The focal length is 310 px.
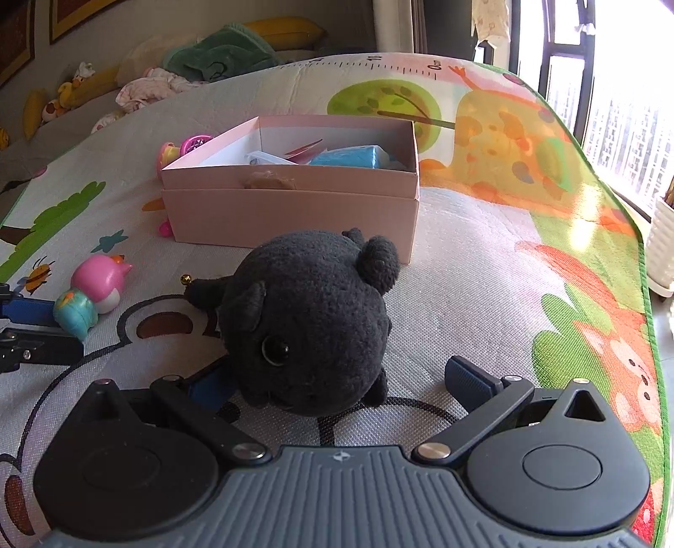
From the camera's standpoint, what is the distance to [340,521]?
0.039m

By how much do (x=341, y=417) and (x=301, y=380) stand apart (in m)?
0.058

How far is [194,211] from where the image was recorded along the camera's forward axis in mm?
225

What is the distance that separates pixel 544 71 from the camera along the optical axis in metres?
1.973

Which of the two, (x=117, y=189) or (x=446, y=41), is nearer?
(x=117, y=189)

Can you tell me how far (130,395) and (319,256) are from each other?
2.95 inches

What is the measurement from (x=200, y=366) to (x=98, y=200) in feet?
1.320

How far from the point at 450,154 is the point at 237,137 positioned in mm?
278

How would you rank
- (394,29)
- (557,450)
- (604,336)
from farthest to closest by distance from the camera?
1. (394,29)
2. (604,336)
3. (557,450)

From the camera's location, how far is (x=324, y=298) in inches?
3.43

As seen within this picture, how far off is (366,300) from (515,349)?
0.396ft

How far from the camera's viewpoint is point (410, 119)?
0.396 m

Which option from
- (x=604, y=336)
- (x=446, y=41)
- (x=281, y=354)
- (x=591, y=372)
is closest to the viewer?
(x=281, y=354)

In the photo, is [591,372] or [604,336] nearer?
[591,372]

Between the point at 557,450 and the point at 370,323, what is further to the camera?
the point at 370,323

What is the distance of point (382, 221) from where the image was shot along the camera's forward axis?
20.4cm

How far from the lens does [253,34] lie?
778 millimetres

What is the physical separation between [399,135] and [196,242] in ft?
0.811

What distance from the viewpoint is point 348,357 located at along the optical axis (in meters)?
0.086

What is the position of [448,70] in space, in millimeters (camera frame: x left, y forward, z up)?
(-177, 409, 353)

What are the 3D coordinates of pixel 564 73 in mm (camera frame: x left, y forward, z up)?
(-1948, 1734, 1846)

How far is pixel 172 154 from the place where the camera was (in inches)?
13.86

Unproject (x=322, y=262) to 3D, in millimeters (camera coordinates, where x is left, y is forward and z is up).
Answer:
(6, 94, 7)
